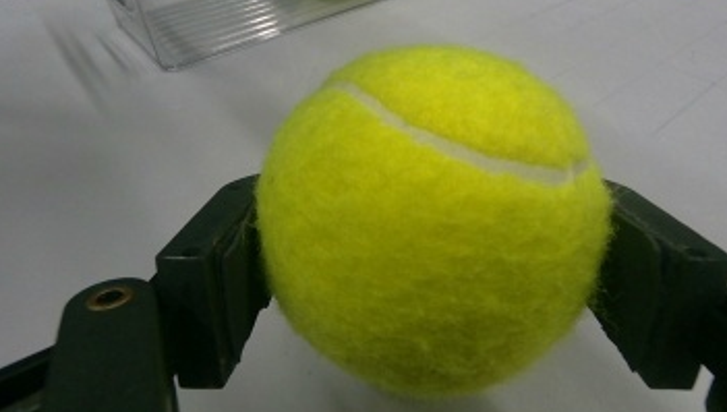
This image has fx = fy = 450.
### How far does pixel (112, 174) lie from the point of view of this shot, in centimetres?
19.2 centimetres from the camera.

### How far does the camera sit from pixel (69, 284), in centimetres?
Somewhere near 15.4 centimetres.

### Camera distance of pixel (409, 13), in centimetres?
30.4 centimetres or so.

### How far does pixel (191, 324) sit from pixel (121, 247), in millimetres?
I get 110 millimetres.

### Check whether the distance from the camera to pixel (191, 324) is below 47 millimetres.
no

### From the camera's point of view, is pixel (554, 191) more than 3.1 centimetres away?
yes

